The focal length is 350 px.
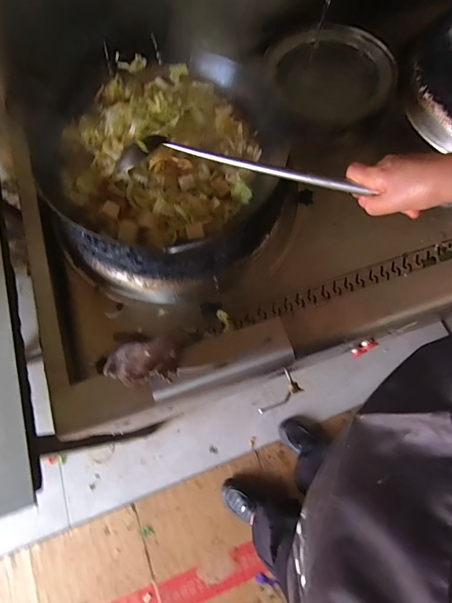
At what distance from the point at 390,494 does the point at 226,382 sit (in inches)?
16.70

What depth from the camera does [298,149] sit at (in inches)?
29.53

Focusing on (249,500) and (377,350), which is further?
(377,350)

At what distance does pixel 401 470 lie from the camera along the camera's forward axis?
21.6 cm

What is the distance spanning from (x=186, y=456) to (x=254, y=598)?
1.516ft

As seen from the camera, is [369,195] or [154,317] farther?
[154,317]

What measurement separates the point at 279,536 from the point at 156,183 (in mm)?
808

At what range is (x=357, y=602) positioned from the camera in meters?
0.189

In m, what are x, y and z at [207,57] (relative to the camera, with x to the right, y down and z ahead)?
(-0.035, -0.460, 0.657)

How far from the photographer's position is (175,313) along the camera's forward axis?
680 millimetres

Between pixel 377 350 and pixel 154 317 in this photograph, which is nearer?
pixel 154 317

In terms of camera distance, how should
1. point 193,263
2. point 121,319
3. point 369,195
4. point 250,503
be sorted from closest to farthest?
point 369,195 < point 193,263 < point 121,319 < point 250,503

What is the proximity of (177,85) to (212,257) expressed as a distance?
0.382 m

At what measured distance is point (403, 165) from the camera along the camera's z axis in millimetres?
404

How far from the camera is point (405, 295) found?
63.8cm

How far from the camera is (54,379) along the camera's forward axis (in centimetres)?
61.7

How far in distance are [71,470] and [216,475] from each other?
50.9cm

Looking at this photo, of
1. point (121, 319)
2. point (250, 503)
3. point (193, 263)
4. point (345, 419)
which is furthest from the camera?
point (345, 419)

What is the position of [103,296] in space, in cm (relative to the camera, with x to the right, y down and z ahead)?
(-25.1, -1.1, 71.5)

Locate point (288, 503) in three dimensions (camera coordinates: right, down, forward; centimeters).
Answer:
(20.1, 64.6, 111.5)

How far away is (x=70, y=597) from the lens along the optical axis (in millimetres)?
1087

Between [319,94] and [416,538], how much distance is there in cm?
87.1

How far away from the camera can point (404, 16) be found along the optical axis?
2.964 ft
